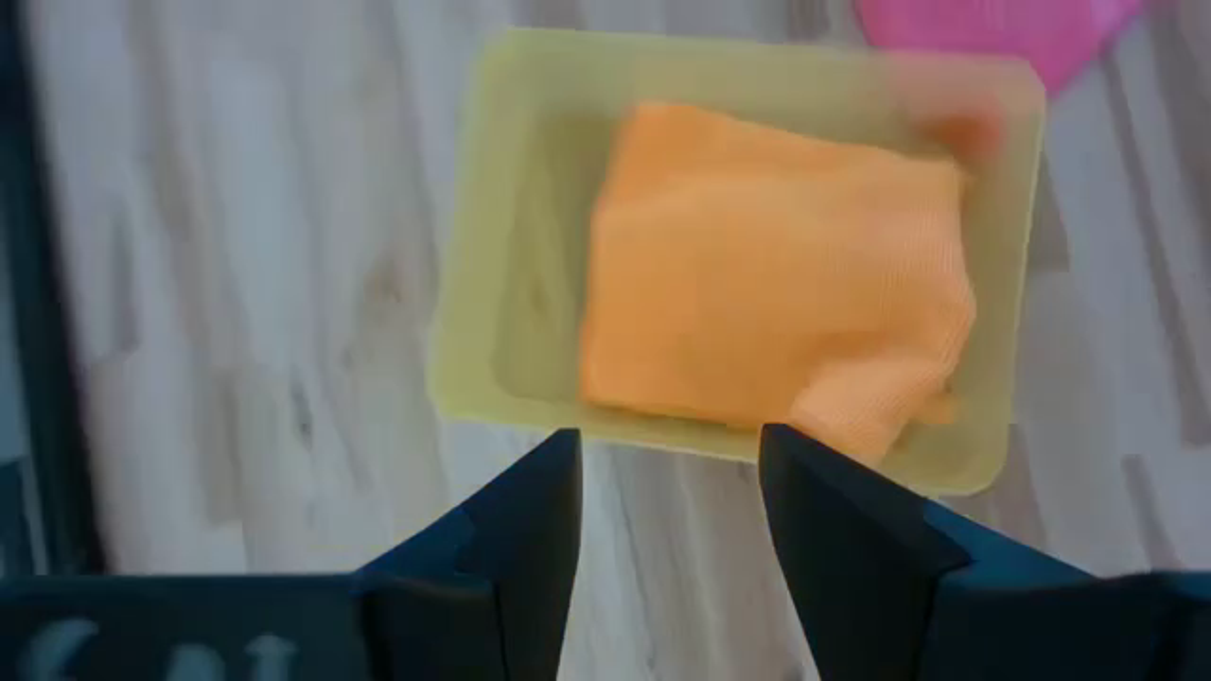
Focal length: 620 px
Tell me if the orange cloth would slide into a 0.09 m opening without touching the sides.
No.
